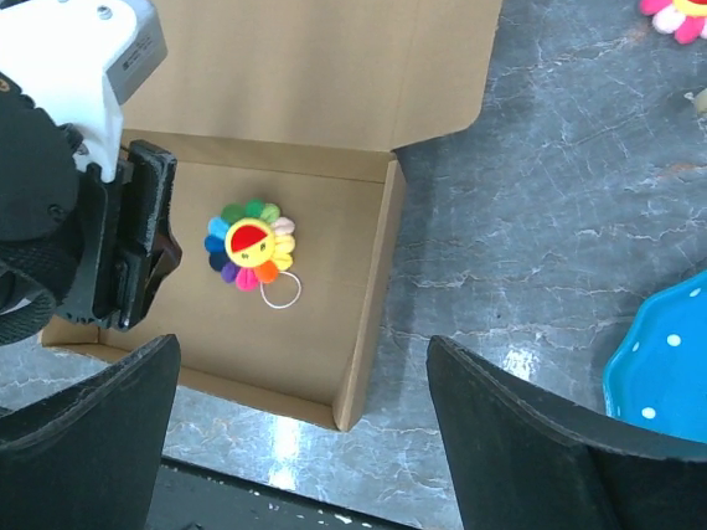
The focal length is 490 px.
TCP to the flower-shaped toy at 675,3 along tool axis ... 25.6cm
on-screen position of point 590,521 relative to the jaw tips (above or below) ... below
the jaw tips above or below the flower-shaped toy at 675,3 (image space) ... below
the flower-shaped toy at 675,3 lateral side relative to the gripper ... right
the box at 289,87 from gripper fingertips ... 25.2cm
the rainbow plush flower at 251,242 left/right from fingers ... left: 4.1cm
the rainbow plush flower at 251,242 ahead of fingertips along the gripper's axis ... 18.5cm
